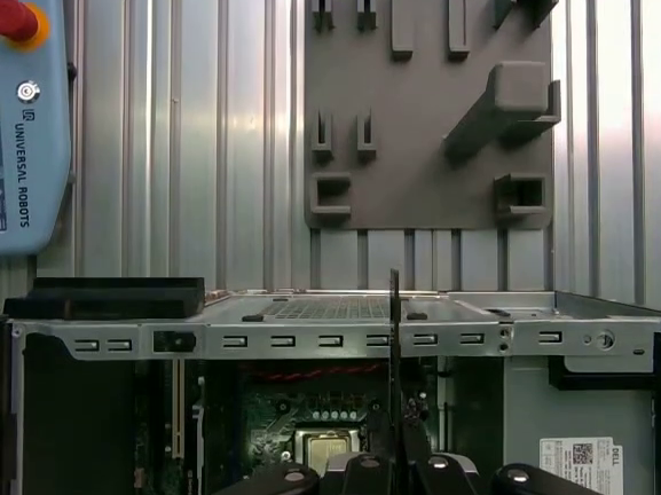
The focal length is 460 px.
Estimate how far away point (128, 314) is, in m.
0.227
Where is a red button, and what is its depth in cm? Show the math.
Location: (18, 23)
Edges: (19, 0), (19, 41)
Span in pixels = 41 - 0 = 41 px
Actual span: about 2.8 cm
Distance from the camera = focal length * actual span / span in pixels = 460 * 2.8 / 41 = 31.4 cm
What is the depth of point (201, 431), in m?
0.294
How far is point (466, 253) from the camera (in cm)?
38.2
